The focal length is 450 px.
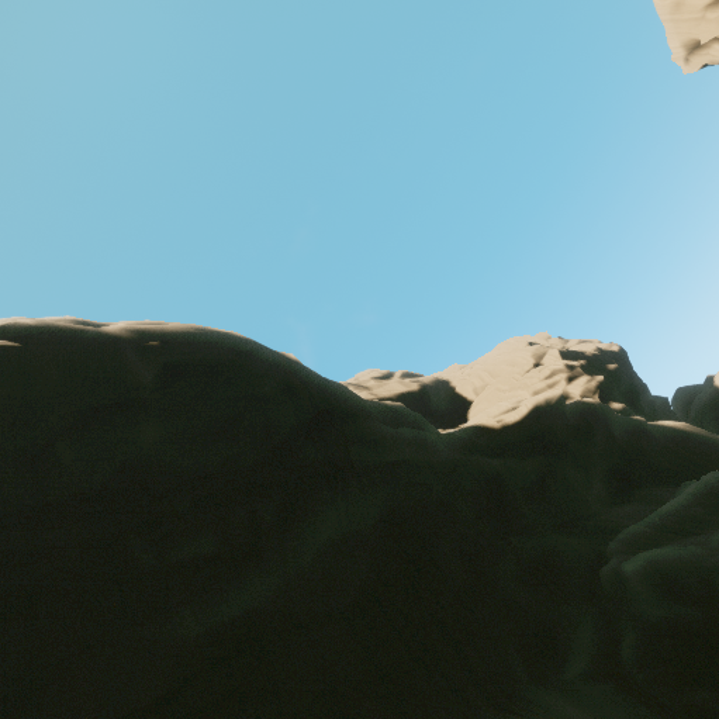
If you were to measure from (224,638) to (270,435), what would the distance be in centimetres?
990

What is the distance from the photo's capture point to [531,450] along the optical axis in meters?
31.5

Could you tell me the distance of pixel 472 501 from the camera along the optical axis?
2502 cm

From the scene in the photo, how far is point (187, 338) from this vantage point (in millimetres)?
26013

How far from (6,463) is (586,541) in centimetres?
2630

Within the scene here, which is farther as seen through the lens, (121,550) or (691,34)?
(691,34)

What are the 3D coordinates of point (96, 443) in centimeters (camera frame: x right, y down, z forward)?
(-1095, 360, 1941)

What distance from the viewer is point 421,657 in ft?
51.7

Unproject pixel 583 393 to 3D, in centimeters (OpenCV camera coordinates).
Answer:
(2237, 343, 4340)

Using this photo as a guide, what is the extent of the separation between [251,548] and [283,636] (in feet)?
10.8

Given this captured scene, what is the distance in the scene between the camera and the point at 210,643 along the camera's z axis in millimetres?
15132

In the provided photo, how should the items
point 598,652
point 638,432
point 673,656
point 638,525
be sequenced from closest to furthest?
point 673,656, point 598,652, point 638,525, point 638,432

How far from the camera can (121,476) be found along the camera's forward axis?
1937 centimetres

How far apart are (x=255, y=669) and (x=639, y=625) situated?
14886 mm

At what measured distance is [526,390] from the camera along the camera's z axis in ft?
153

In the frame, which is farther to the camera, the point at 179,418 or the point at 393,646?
the point at 179,418

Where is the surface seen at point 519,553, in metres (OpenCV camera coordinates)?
(7.97, 9.60, 21.32)

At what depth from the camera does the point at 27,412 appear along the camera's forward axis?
18557mm

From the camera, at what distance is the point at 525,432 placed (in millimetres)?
33119

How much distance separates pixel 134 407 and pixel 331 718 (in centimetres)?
1487

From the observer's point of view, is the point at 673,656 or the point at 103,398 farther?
the point at 103,398

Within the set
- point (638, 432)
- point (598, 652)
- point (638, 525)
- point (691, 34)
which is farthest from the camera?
point (638, 432)

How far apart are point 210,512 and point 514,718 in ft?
41.5
